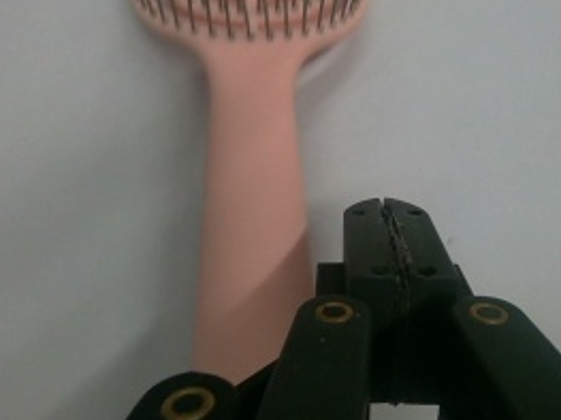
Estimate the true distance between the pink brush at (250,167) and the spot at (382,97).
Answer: 6.3cm
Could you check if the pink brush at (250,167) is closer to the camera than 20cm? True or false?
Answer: True
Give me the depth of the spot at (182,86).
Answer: 14.3cm
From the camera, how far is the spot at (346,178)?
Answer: 13.5cm
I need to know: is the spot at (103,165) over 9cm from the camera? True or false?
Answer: True
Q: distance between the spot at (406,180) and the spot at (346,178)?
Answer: 1.8cm
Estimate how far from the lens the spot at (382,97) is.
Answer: 14.3cm
